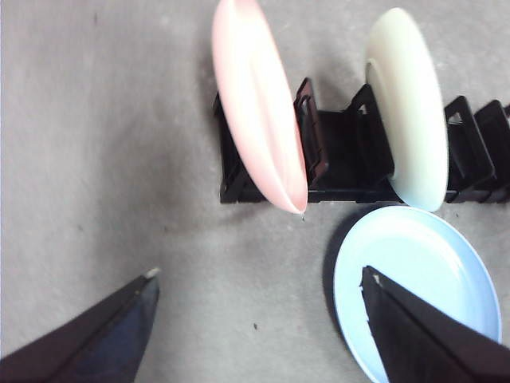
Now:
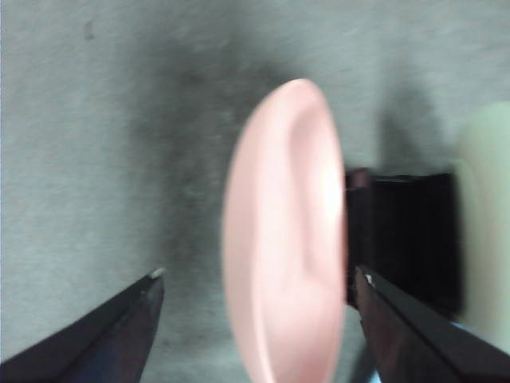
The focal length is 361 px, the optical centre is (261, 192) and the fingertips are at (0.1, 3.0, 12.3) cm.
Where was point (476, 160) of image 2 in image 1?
[381, 54]
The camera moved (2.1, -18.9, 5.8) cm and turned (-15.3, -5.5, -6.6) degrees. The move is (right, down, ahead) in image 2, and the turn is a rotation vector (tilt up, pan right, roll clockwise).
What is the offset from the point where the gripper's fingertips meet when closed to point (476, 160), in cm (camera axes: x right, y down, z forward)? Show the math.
Same point in image 1: (381, 54)
Lens distortion: small
Without the rotation = (381, 54) rotated by (15.3, 5.5, 6.6) degrees = (468, -61)
Disparity in y = -61 − 160 = -221 px
Pixels from centre = -61 − 192 = -253 px
Depth = (focal length × move down − pixels from centre × move ahead) / disparity = (361 × (-18.9) − (-253) × 5.8) / (-221) = (-6822.9 − (-1467.4)) / (-221) = -5355.5 / (-221) = 24.2 cm
Right of the camera = (x − centre x) × depth / focal length = (476 − 261) × 24.2 / 361 = 14.4 cm
Down from the camera = (y − centre y) × depth / focal length = (160 − 192) × 24.2 / 361 = -2.1 cm
From the fingertips = (right, down, depth) − fingertips = (14.4, -2.1, 24.2) − (0.1, 3.0, 12.3) = (14.3, -5.1, 11.9) cm
Would closing now pinch that exact spot? no
